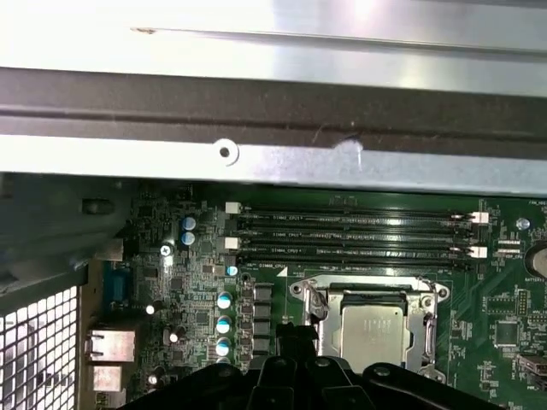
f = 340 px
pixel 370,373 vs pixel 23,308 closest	Pixel 370,373.
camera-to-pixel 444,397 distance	0.088 meters.
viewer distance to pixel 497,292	0.218 meters.
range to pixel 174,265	0.209 meters.
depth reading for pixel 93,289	0.184 meters.
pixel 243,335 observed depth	0.210 meters.
